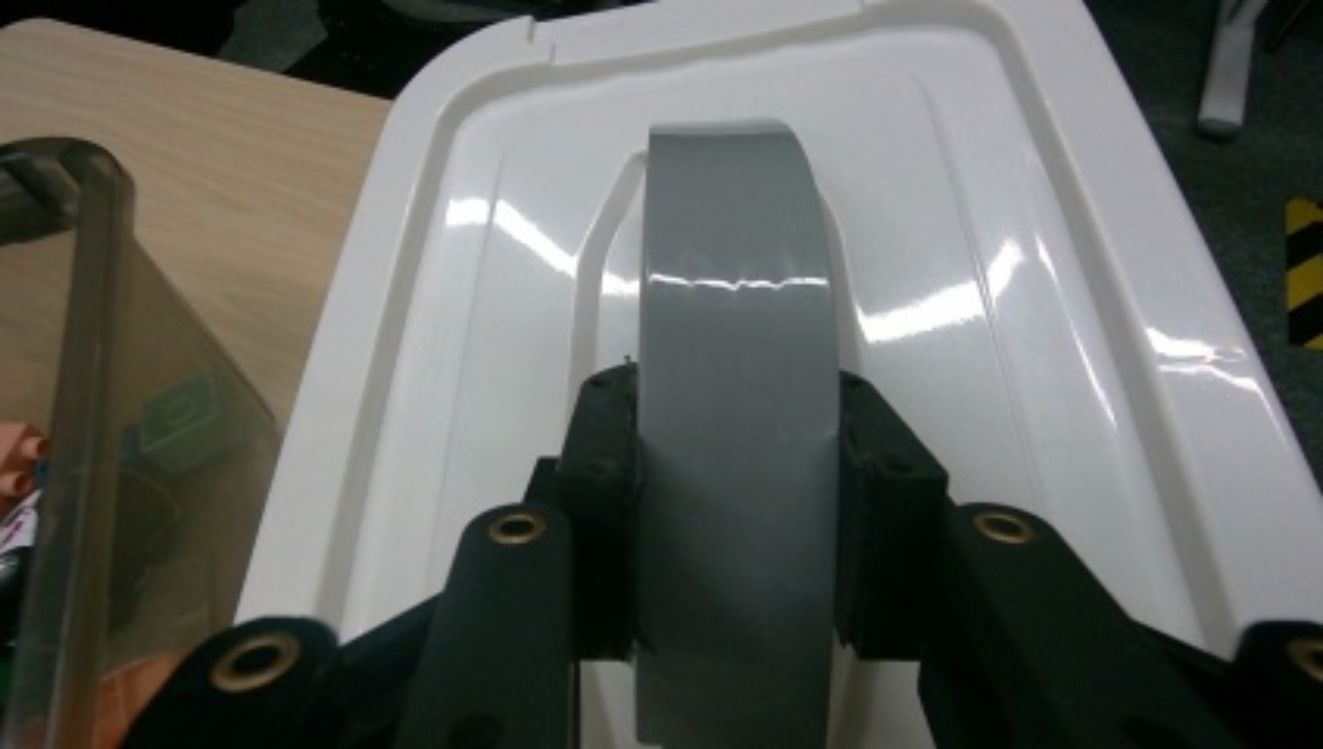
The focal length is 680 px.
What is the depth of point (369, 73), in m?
1.446
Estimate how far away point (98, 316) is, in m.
0.169
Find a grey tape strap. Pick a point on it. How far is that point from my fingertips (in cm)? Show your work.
Where the fingertips would meet: at (713, 413), depth ≈ 11.2 cm
Grey tape strap: at (728, 607), depth ≈ 7.9 cm
Ahead = object depth − fingertip depth = 7.9 − 11.2 = -3.3 cm
Right of the fingertips ≈ -0.1 cm
Down from the fingertips ≈ 2.1 cm
Total distance = √(ahead² + right² + down²) = √((-3.3)² + (-0.1)² + 2.1²) = 3.9 cm
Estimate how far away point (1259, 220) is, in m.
1.161
